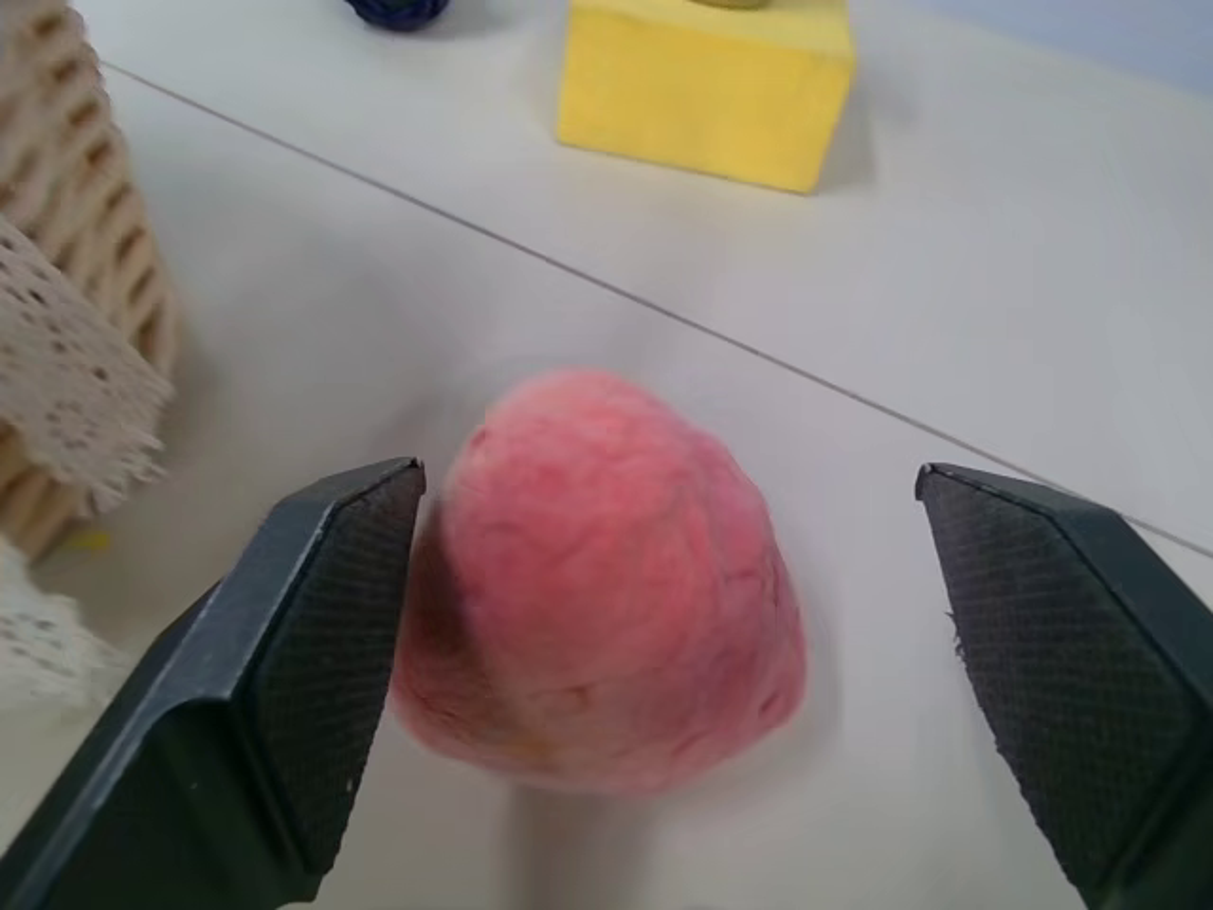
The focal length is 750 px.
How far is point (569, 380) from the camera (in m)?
0.11
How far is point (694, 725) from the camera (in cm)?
9.3
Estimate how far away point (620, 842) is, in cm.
11.6
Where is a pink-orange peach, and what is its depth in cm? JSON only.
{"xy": [607, 605], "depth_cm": 8.6}
